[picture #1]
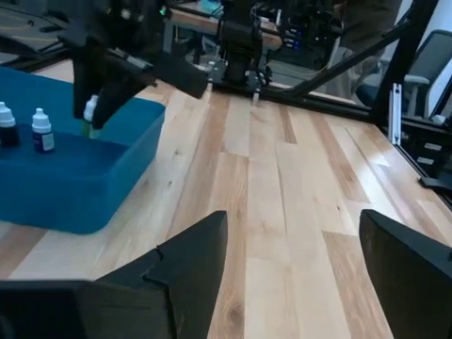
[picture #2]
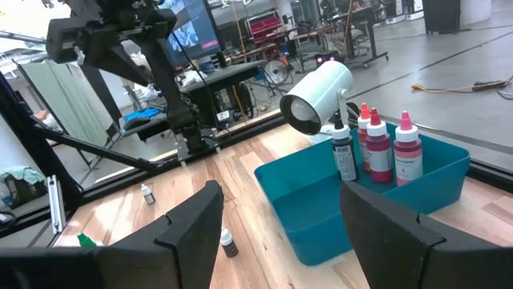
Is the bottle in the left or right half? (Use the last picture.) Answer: Right.
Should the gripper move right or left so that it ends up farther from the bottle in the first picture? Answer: Right.
